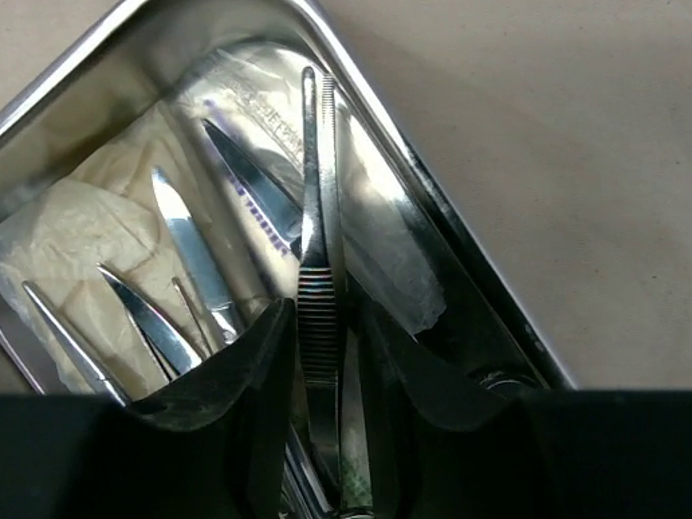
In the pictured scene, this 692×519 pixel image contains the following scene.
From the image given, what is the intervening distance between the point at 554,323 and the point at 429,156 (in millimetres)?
57

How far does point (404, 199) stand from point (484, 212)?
2.3cm

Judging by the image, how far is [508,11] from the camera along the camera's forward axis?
13.6 centimetres

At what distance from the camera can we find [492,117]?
5.55 inches

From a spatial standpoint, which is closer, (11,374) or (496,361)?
(496,361)

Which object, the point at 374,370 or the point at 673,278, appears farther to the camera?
the point at 673,278

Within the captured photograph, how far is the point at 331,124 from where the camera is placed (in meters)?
0.127

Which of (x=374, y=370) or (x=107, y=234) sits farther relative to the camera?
(x=107, y=234)

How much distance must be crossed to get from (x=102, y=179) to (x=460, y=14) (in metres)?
0.106

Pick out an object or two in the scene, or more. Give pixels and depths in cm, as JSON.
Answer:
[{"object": "tray", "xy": [424, 172], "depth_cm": 10.4}]

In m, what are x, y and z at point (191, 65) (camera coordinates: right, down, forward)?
(-0.042, -0.053, 0.140)

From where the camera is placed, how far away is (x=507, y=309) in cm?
10.9

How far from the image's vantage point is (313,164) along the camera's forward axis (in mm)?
126

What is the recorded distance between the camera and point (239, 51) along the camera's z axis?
5.52 inches

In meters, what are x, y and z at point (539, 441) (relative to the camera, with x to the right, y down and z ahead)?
(0.012, 0.011, 0.033)

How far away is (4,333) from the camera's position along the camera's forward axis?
0.173 m

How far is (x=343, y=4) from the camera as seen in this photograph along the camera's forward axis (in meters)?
0.140

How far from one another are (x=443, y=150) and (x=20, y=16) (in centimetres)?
13.3
